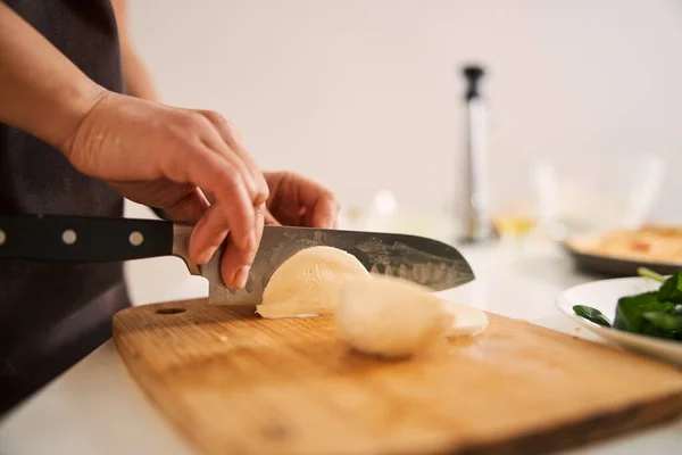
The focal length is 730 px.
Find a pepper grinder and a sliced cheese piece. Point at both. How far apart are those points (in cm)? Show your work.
Pepper grinder: at (476, 162), depth: about 97.4 cm
Sliced cheese piece: at (390, 316), depth: about 38.1 cm
Difference across the image: about 20.6 cm
Depth difference = 97.4 - 38.1 = 59.3 cm
Total distance = sqrt(difference across the image^2 + depth difference^2) = sqrt(20.6^2 + 59.3^2) = 62.8 cm
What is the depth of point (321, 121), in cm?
111.8
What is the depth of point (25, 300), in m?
0.457
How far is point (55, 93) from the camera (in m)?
0.386
